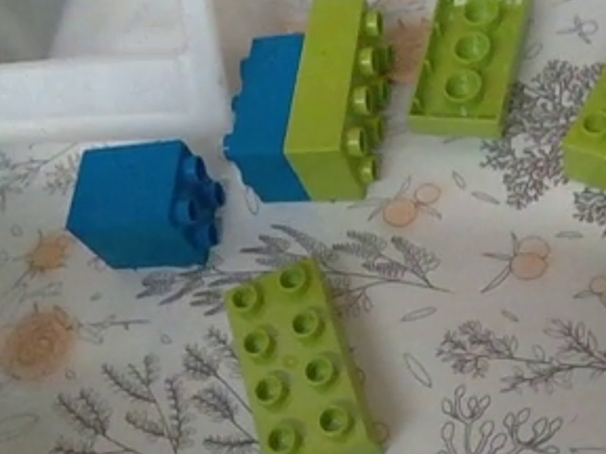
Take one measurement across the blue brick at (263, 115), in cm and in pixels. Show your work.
Physical size ≈ 5.6 cm
Opposite edges: (262, 39), (266, 201)
Apparent size = √((266 − 262)² + (201 − 39)²) = 162 px
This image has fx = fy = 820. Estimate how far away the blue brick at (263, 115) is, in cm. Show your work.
Depth = focal length × physical size / apparent size = 820 × 5.6 / 162 = 28.3 cm
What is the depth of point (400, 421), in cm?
24.9
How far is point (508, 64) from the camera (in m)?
0.272
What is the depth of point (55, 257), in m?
0.312
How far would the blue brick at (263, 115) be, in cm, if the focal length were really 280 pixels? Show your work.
Depth = focal length × physical size / apparent size = 280 × 5.6 / 162 = 9.7 cm
